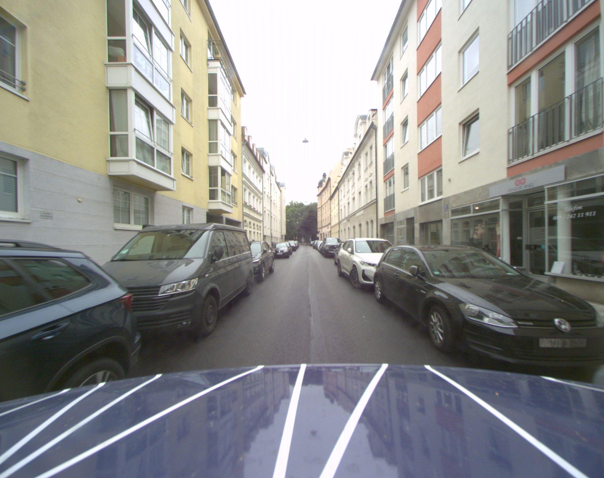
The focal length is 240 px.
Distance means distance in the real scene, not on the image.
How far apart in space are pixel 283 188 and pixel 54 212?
51.0 meters

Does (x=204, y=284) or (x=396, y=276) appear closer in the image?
(x=204, y=284)

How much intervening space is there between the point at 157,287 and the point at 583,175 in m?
8.43

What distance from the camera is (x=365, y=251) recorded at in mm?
10210

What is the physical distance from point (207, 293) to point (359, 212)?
24.3m

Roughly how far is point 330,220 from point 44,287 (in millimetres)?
59568

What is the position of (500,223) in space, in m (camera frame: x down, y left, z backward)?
(-0.52, -6.62, -8.00)

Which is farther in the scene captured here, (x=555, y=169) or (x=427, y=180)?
(x=427, y=180)

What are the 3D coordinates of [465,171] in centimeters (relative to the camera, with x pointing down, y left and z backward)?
(-247, -603, -889)

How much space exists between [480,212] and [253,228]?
65.9 ft

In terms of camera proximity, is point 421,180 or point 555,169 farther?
point 421,180

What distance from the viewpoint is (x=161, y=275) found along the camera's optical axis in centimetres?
372

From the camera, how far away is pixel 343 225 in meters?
38.4

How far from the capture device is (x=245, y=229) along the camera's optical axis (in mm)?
22529

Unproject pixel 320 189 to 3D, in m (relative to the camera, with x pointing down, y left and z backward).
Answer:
(-15.74, -5.80, -77.28)

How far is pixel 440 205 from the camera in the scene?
10.5 meters

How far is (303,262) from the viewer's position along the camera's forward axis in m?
17.7

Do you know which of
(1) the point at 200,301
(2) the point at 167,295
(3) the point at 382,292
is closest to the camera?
(2) the point at 167,295

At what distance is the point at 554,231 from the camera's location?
628cm

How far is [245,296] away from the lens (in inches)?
264

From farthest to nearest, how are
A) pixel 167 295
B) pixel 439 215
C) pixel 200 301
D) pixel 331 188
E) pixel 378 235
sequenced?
pixel 331 188, pixel 378 235, pixel 439 215, pixel 200 301, pixel 167 295

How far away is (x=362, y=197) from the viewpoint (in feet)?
83.5

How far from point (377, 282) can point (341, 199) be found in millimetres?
36086
